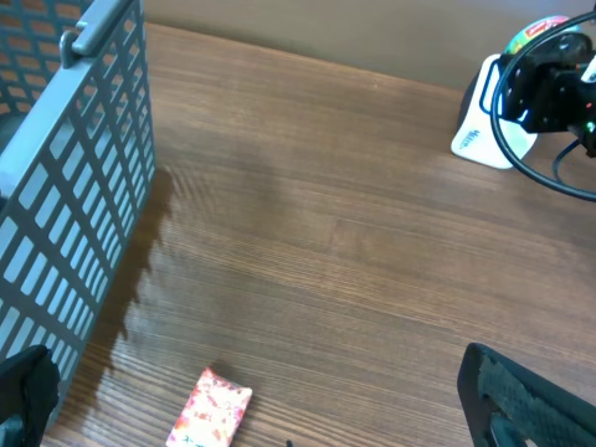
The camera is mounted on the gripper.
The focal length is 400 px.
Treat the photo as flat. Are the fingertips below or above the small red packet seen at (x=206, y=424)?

above

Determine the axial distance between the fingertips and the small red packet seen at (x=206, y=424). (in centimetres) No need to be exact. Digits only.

17

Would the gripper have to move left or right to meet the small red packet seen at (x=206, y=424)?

left

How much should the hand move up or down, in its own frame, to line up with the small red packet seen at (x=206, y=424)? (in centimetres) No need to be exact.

down: 24

